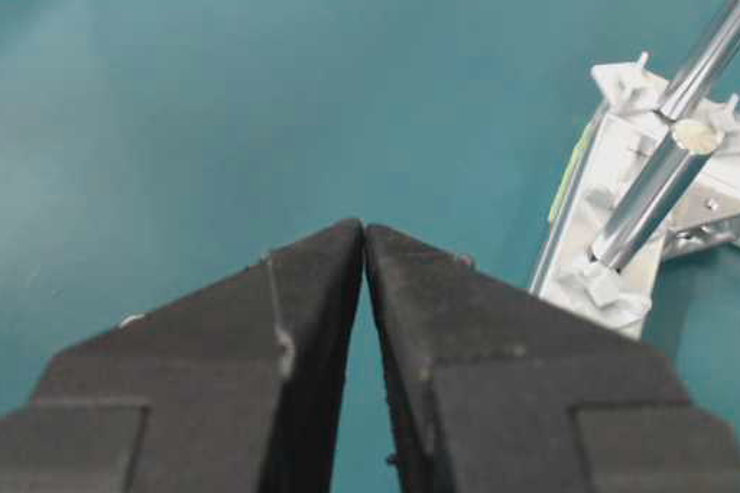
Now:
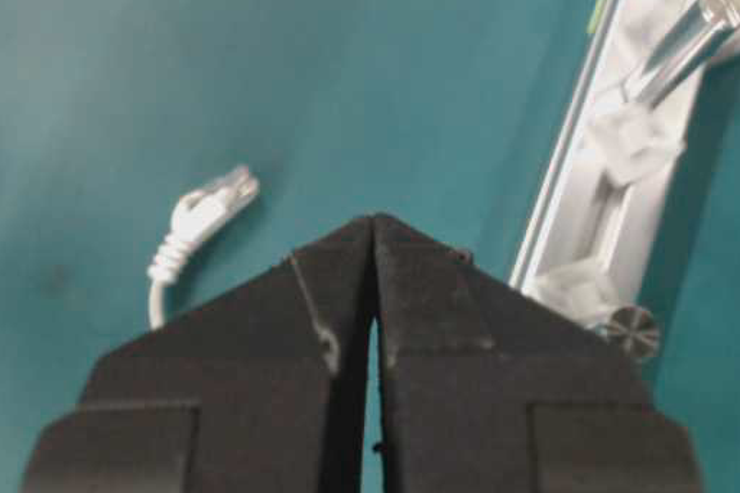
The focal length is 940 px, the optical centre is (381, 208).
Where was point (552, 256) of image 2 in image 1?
hidden
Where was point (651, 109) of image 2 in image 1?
[616, 271]
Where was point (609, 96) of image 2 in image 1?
[575, 255]
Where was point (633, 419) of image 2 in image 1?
on the gripper
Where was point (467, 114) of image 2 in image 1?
hidden
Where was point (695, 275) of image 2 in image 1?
hidden
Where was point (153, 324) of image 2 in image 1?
hidden
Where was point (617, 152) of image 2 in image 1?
[587, 303]
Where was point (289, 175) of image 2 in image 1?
hidden
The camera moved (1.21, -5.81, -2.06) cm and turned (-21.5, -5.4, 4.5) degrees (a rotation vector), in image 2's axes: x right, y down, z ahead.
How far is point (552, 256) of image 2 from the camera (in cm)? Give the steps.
Same point in image 1: hidden, so can't triangulate
Depth ≈ 25.3 cm
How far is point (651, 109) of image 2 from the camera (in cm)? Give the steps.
Same point in image 1: (616, 271)
Lens distortion: small
Corrected for the turn = (616, 271) rotated by (21.5, 5.4, -4.5) degrees = (719, -119)
Shift in y = -119 - 109 = -228 px
Pixels from centre = -119 - 208 = -327 px
Depth = (focal length * move down - pixels from centre * move ahead) / shift = (940 * (-5.81) - (-327) * (-2.06)) / (-228) = (-5461.4 - 673.62) / (-228) = -6135.02 / (-228) = 26.9 cm
